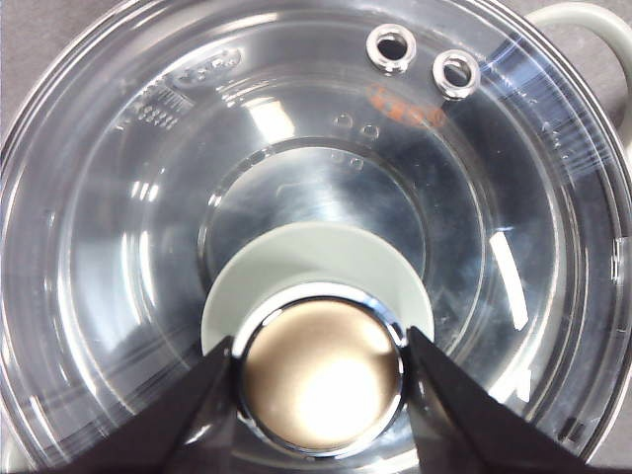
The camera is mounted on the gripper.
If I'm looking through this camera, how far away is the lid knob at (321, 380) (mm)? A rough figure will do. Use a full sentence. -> From the viewpoint of this photo, the lid knob at (321, 380) is 88 millimeters away.
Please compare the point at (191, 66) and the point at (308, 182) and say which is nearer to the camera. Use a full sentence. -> Between the point at (191, 66) and the point at (308, 182), the one that comes first in depth is the point at (191, 66).
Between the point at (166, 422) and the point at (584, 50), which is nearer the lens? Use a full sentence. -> The nearer to the camera, of the point at (584, 50) and the point at (166, 422), is the point at (166, 422).
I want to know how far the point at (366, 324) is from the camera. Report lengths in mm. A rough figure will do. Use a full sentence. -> The distance from the camera to the point at (366, 324) is 92 millimeters.
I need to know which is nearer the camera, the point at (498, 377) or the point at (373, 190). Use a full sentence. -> Between the point at (373, 190) and the point at (498, 377), the nearer to the camera turns out to be the point at (498, 377).
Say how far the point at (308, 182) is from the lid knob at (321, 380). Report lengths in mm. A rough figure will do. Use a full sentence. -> From the point at (308, 182) to the lid knob at (321, 380) it is 175 millimeters.
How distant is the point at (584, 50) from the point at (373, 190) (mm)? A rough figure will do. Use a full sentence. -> The straight-line distance between the point at (373, 190) and the point at (584, 50) is 167 millimeters.
